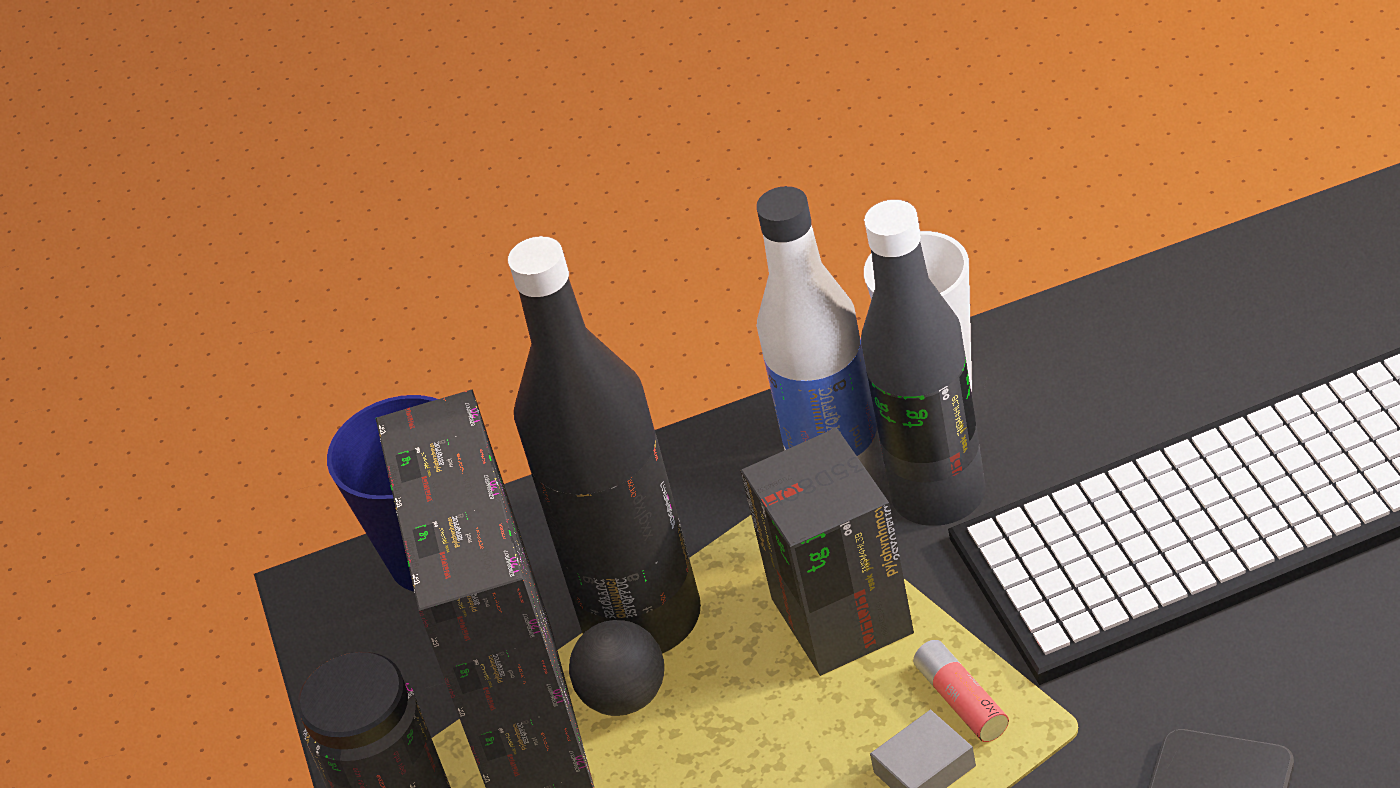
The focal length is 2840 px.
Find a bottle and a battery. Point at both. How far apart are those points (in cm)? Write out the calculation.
Bottle: at (918, 378), depth ≈ 167.2 cm
Battery: at (961, 691), depth ≈ 163.8 cm
Gap across the image ≈ 18.2 cm
Depth gap = 167.2 − 163.8 = 3.4 cm
Total distance = √(gap across the image² + depth gap²) = √(18.2² + 3.4²) = 18.5 cm
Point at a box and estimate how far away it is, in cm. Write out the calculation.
Pixel: (828, 550)
Edges: (786, 450), (874, 650)
Apparent size = √((874 − 786)² + (650 − 450)²) = 219 px
True size ≈ 13.5 cm
Distance from the camera = focal length × true size ÷ apparent size = 2840 × 13.5 ÷ 219 = 175.1 cm
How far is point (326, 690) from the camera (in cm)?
158.7
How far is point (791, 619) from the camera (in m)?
1.702
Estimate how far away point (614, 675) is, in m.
1.658
